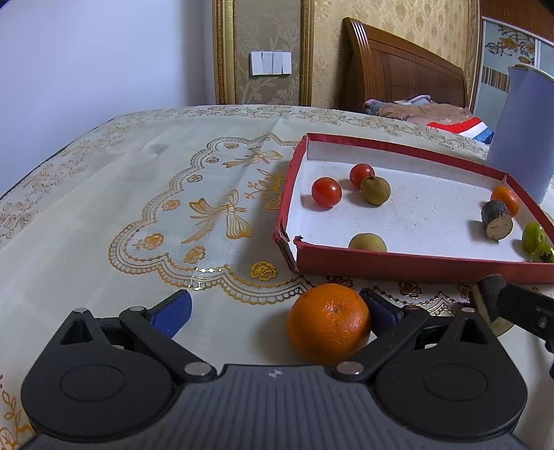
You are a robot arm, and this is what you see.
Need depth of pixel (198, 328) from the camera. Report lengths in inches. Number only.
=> 5.5
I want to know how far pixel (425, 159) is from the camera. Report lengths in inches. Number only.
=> 11.3
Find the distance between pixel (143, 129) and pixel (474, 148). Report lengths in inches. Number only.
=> 28.8
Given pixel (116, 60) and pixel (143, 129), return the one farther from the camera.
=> pixel (116, 60)
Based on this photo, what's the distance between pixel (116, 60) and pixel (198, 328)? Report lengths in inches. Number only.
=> 34.1
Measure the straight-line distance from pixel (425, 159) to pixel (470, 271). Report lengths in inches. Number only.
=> 7.7
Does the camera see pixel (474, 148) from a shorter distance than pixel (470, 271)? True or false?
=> False
